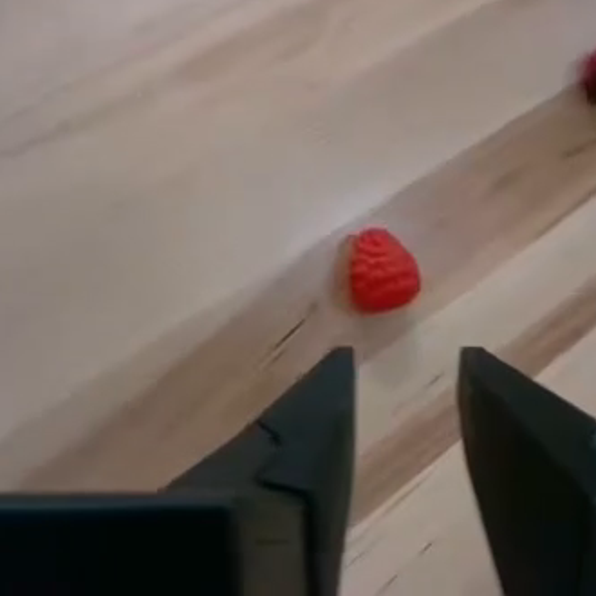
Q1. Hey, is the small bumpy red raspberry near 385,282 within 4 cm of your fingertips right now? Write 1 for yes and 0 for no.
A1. 0

